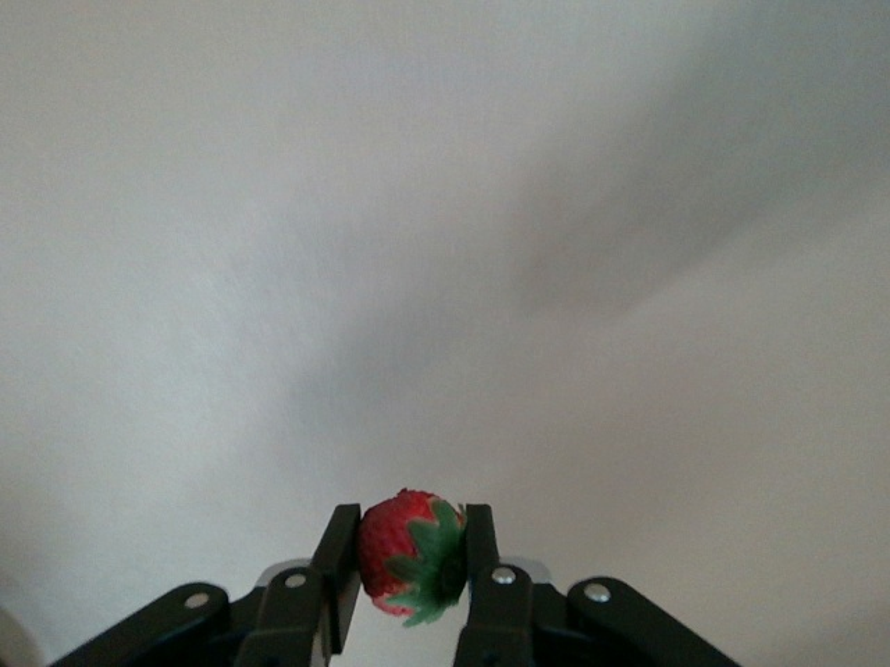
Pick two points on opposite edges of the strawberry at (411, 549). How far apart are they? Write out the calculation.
Real span ≈ 3.3 cm
Edge pixels: (411, 491), (411, 624)
Span in pixels = 624 − 491 = 133 px
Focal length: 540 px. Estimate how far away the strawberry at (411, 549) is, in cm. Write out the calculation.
Depth = focal length × real span / span in pixels = 540 × 3.3 / 133 = 13.4 cm
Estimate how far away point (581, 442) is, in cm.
27.6
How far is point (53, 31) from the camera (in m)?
0.220
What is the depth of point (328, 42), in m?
0.211
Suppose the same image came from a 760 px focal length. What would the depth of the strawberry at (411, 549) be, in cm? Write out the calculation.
Depth = focal length × real span / span in pixels = 760 × 3.3 / 133 = 18.9 cm
